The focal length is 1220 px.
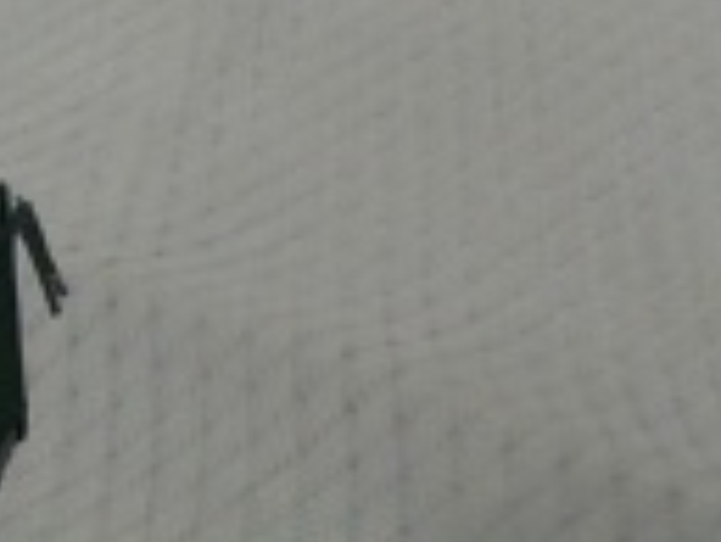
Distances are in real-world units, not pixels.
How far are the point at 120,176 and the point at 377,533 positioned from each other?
7.4 centimetres

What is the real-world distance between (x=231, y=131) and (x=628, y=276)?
0.070m

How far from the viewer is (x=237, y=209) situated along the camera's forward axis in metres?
0.199

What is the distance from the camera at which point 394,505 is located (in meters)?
0.174

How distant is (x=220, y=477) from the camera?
0.578ft

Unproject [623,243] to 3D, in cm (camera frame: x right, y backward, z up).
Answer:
(4.1, -19.4, 0.5)

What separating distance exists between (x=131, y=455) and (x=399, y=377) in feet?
0.135

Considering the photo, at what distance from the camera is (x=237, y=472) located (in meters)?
0.176

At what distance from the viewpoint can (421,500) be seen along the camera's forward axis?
174 millimetres

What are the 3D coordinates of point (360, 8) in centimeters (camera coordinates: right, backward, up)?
(0.0, -21.9, 4.8)

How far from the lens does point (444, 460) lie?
177 mm

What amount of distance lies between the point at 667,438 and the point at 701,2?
0.084 meters

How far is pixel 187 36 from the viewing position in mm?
217

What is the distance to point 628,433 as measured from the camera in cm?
17.8

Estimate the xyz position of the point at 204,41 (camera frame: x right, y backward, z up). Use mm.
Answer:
(-28, -216, 41)

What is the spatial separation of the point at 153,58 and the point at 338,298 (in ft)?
0.194

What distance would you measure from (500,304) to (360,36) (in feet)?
0.191

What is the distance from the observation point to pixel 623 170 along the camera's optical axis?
0.201 metres
